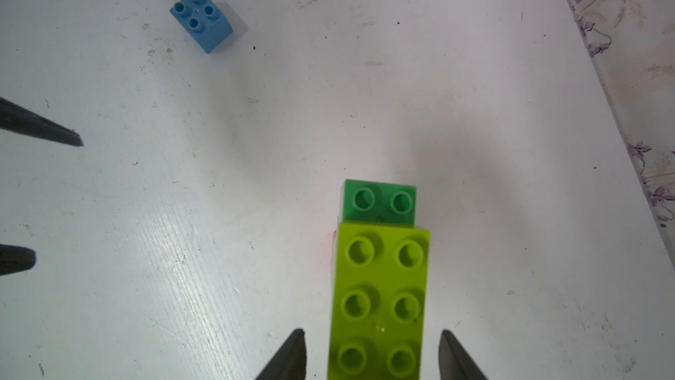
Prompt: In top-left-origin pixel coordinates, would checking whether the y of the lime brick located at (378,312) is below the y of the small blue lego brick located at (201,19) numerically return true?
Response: no

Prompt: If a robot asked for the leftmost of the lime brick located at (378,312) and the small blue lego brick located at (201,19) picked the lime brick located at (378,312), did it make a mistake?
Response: yes

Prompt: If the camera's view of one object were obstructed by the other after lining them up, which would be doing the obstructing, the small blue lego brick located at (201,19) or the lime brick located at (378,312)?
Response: the lime brick

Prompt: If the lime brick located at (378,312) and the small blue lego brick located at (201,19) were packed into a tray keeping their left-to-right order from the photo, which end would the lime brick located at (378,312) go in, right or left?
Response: right

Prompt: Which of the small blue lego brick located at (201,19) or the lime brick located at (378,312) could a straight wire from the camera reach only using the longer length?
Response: the small blue lego brick

